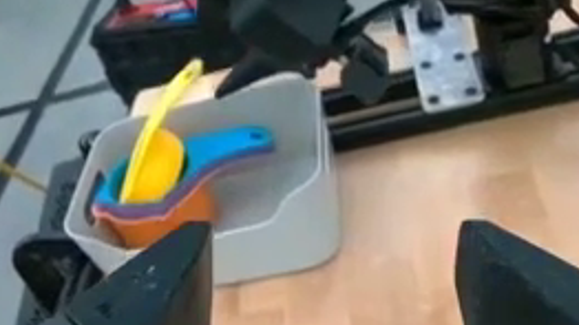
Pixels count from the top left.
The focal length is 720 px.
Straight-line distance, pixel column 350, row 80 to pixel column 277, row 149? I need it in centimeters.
Just about 16.0 cm.
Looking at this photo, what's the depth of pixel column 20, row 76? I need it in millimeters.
The depth is 2915 mm.
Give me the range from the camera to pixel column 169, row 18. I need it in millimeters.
I'd estimate 1922 mm.
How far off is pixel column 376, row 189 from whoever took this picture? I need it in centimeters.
Estimated at 56.2 cm.
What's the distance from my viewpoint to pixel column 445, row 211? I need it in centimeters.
52.5 cm or so.
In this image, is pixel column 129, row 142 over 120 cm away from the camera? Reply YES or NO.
NO
